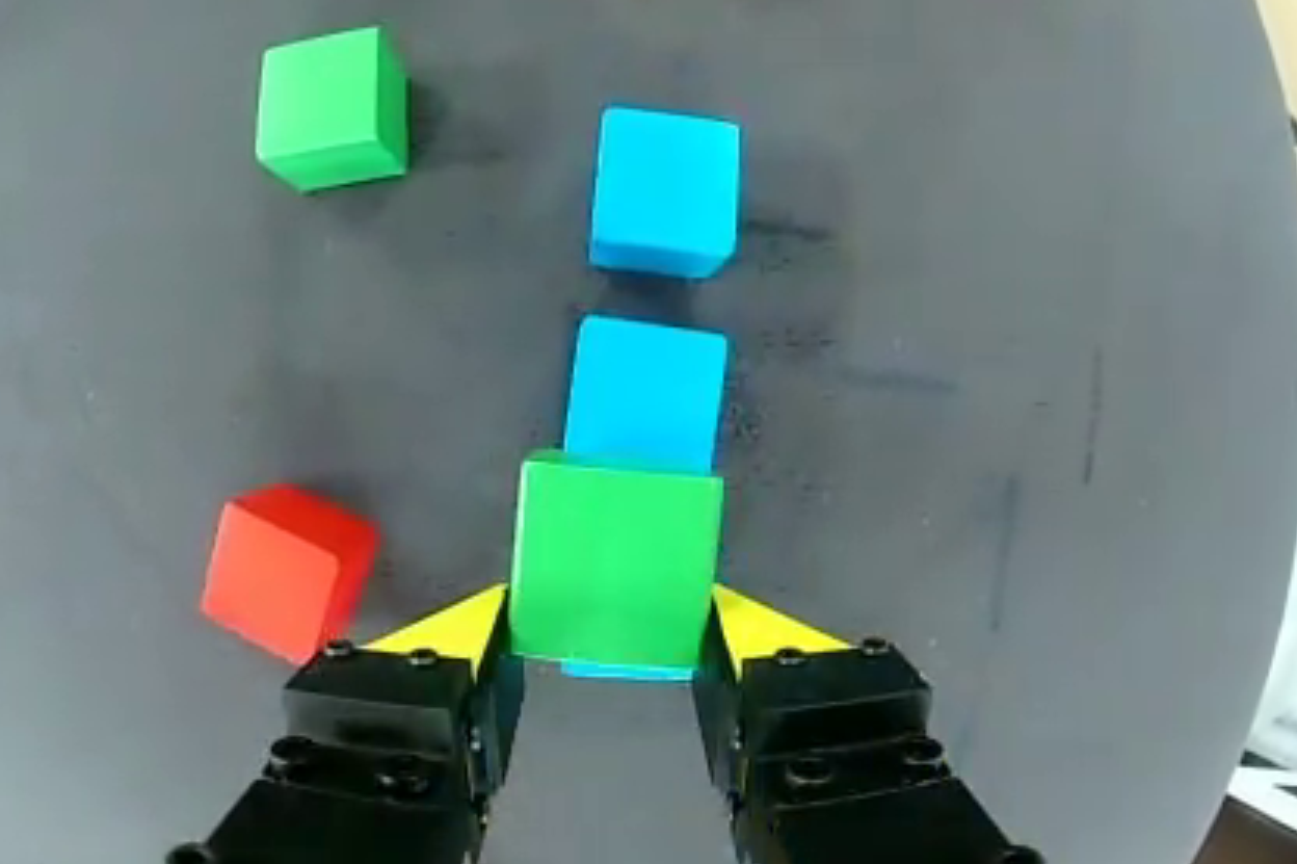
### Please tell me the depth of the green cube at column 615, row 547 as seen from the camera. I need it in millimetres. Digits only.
91

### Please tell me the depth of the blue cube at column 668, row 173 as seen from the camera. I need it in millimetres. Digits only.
130

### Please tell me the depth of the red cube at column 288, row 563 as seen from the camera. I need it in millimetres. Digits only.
120

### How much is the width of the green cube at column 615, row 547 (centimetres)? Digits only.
2.8

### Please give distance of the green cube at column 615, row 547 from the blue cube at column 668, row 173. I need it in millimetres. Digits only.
76

